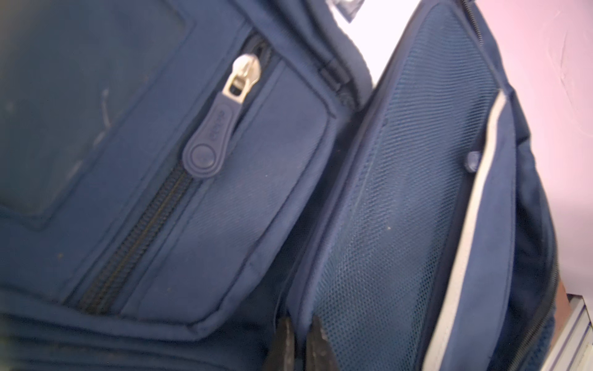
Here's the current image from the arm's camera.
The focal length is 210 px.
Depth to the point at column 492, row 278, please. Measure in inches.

Roughly 5.5 inches.

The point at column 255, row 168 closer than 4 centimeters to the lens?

no

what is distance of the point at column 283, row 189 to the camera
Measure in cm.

9.3 centimeters or so.

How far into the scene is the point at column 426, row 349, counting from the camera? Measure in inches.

About 4.7 inches.

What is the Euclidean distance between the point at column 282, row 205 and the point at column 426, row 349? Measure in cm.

11.6 centimeters

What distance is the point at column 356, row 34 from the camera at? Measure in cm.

Maybe 9.7 centimeters.

